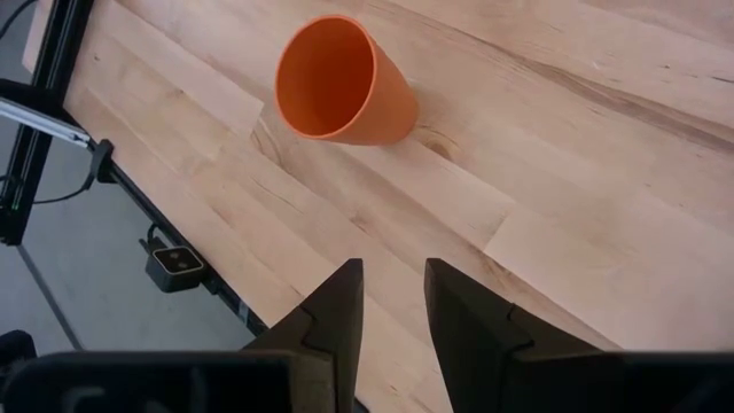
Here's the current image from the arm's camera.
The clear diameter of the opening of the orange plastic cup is 7.2 cm.
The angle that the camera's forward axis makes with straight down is 28 degrees.
